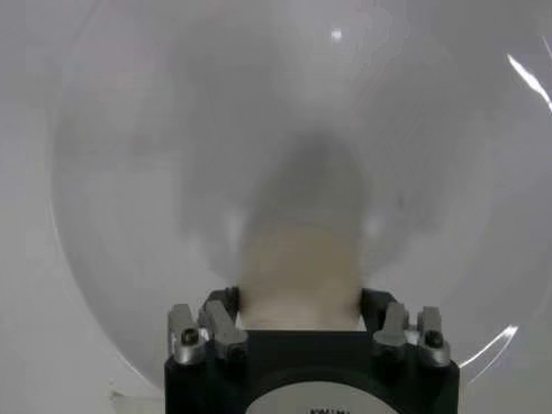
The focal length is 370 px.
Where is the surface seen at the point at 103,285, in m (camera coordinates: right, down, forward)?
(-0.100, 0.045, 0.215)

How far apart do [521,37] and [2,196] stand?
336mm

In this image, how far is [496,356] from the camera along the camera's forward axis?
254mm

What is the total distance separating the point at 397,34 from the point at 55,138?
0.697ft

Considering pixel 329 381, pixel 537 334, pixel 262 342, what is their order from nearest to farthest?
pixel 329 381
pixel 262 342
pixel 537 334

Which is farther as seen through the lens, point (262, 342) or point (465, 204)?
point (465, 204)

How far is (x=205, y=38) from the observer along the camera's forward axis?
0.219 metres

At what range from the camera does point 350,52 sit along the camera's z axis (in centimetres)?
23.1

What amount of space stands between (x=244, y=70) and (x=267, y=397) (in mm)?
181

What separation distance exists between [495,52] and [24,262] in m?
0.323

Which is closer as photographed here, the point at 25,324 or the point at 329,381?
the point at 329,381

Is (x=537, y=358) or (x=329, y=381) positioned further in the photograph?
(x=537, y=358)

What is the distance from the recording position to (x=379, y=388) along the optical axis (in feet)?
0.426

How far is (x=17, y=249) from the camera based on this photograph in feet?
0.737

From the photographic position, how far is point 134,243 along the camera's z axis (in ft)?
0.724

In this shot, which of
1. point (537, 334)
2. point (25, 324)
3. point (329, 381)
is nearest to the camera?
point (329, 381)

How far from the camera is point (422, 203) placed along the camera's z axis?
242 mm

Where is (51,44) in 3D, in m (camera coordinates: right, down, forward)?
(-0.135, -0.098, 0.222)

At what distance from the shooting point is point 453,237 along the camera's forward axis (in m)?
0.245

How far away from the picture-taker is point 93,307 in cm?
21.3

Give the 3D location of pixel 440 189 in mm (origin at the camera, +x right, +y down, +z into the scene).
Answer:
(109, -12, 243)

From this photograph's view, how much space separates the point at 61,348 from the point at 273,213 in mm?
157

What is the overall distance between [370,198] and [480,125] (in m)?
0.089
